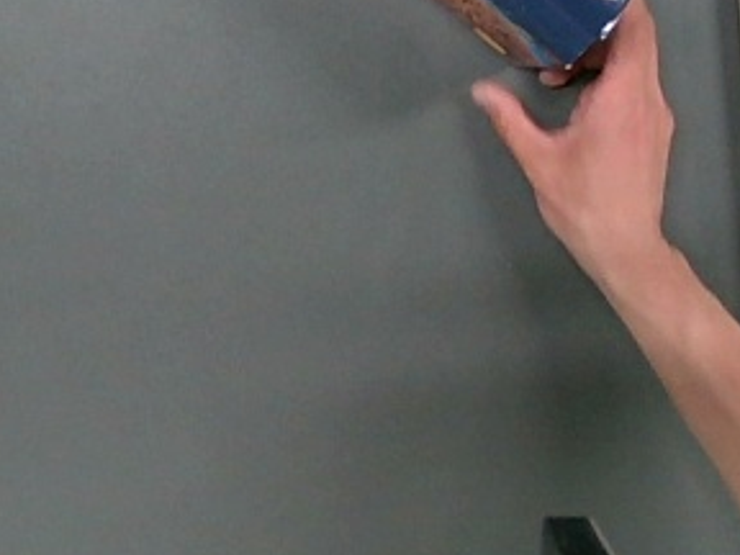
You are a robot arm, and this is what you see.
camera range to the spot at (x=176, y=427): 56.5 centimetres
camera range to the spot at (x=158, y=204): 53.4 centimetres
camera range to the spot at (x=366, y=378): 57.1 centimetres
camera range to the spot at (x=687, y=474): 59.4 centimetres
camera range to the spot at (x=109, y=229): 53.4 centimetres
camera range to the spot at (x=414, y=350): 57.0 centimetres
